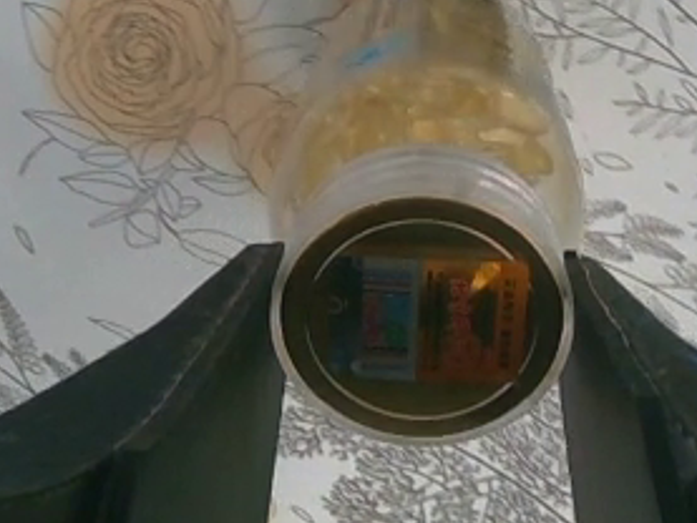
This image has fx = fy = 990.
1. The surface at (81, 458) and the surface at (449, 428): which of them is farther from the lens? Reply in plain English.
It would be the surface at (449, 428).
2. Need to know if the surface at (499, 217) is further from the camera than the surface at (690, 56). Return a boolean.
false
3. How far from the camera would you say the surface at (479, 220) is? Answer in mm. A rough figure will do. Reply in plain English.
The camera is 121 mm from the surface at (479, 220).
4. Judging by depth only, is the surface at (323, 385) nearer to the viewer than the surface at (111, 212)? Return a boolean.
true
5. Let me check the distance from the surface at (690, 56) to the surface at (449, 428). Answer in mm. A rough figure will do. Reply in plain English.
130 mm or so.
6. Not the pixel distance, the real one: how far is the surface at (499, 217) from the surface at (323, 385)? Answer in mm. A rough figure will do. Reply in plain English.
Roughly 32 mm in a straight line.
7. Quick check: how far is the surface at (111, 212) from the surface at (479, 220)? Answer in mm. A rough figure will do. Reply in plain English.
Around 137 mm, point to point.
